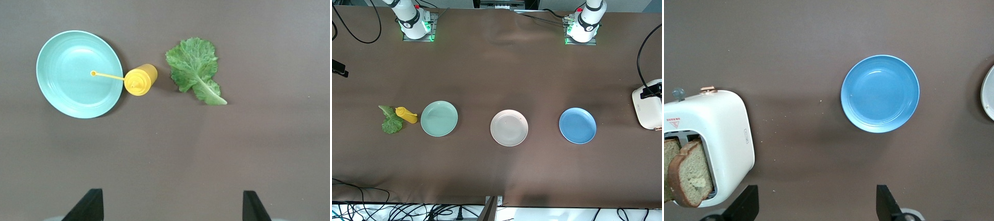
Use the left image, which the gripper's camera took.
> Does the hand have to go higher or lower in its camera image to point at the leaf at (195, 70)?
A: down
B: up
B: up
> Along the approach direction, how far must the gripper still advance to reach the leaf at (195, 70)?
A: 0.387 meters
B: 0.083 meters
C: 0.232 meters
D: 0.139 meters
A: 0.387 meters
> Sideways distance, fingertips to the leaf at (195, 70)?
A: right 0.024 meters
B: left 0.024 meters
A: right 0.024 meters
